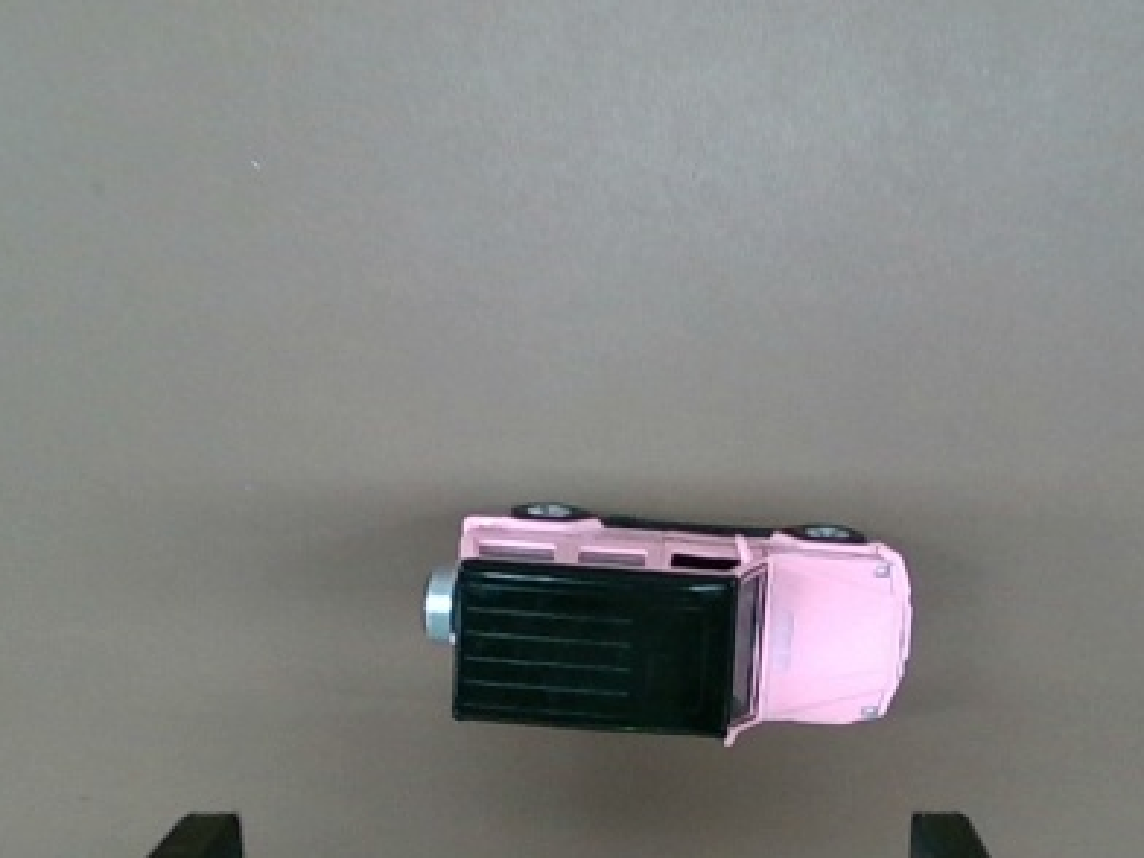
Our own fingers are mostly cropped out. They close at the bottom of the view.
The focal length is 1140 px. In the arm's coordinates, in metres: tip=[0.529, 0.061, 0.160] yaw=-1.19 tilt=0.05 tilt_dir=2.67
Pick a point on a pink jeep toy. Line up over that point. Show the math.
Pink jeep toy: pixel (579, 617)
Going straight down, the gripper lands at: (629, 597)
Offset right in the image ≈ -0.013 m
Offset up in the image ≈ -0.005 m
Image right, in the arm's axes = (cos(yaw), sin(yaw)) = (cos(-1.19), sin(-1.19)) = (0.372, -0.928)
Image up, in the arm's axes = (-sin(yaw), cos(yaw)) = (0.928, 0.372)
Move = offset right · image right + offset up · image up = -0.013 · (0.372, -0.928) + (-0.005) · (0.928, 0.372) = (-0.009, 0.010) m
New position = tip + move = (0.529, 0.061) + (-0.009, 0.010) = (0.520, 0.071) m
Distance to move = √((-0.009)² + 0.010²) = 0.013 m
Lined up before moving (within 0.02 m)? 0.013 < 0.02, so yes
